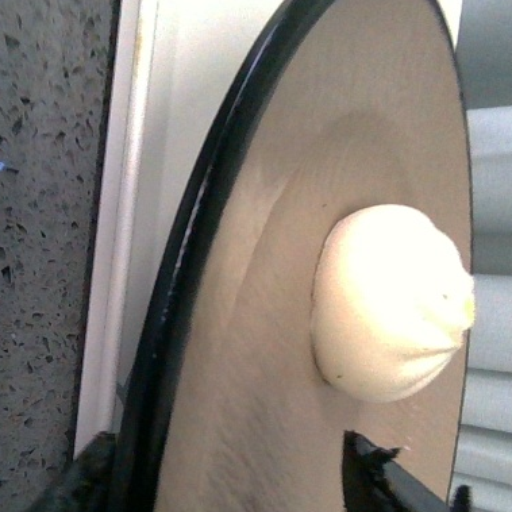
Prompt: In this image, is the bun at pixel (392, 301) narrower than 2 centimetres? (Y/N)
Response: N

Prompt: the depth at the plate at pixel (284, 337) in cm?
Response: 13.7 centimetres

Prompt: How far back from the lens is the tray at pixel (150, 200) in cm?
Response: 12.1 centimetres

